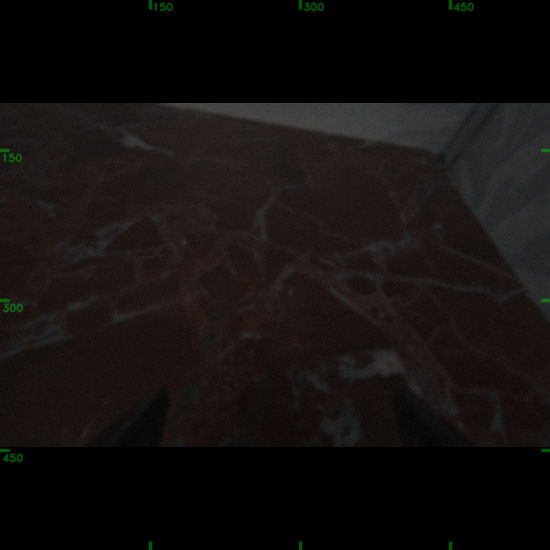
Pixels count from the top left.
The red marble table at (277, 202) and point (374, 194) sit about 13.0 cm from each other.
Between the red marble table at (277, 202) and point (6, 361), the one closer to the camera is point (6, 361).
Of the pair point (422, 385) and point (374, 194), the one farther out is point (374, 194).
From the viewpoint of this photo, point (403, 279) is 21.8 cm away.
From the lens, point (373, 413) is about 15.2 cm away.
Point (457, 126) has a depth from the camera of 37.4 cm.
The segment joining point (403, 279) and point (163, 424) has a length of 21.5 cm.
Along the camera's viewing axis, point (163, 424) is 9.5 cm out.
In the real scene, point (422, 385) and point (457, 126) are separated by 42.3 cm, point to point.
